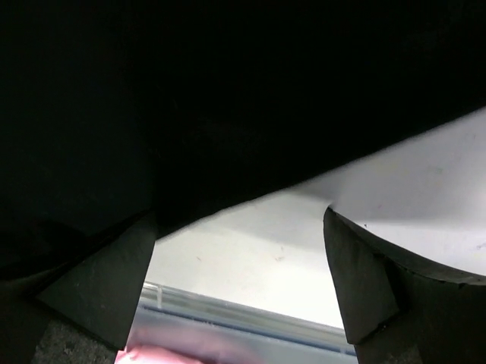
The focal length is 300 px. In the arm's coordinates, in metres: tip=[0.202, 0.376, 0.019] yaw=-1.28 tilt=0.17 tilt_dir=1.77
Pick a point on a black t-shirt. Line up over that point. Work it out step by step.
Black t-shirt: at (228, 91)
Spot straight below the gripper: (240, 209)
Gap right in the image ≈ -0.001 m
Gap up in the image ≈ 0.070 m
Image right, in the arm's axes = (cos(yaw), sin(yaw)) = (cos(-1.28), sin(-1.28)) = (0.287, -0.958)
Image up, in the arm's axes = (-sin(yaw), cos(yaw)) = (0.958, 0.287)
Move = gap right × image right + gap up × image up = -0.001 × (0.287, -0.958) + 0.070 × (0.958, 0.287) = (0.067, 0.021) m
Goal = tip + move = (0.202, 0.376) + (0.067, 0.021) = (0.269, 0.397) m
Distance to move = √(0.067² + 0.021²) = 0.070 m
Already lined up (within 0.02 m)? 0.070 ≥ 0.02, so no
